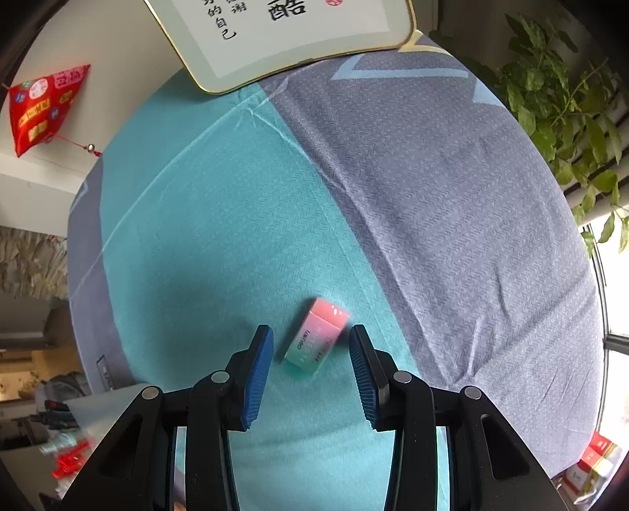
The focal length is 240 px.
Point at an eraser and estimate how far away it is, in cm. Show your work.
Pixel: (316, 340)
Edges: (299, 327), (334, 345)
Apparent span = √((334 − 299)² + (345 − 327)²) = 39 px
Physical span ≈ 2.1 cm
Distance = focal length × physical span ÷ apparent span = 240 × 2.1 ÷ 39 = 12.9 cm
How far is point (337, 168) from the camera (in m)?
0.136
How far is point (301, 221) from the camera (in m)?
0.141
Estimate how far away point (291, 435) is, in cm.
13.2
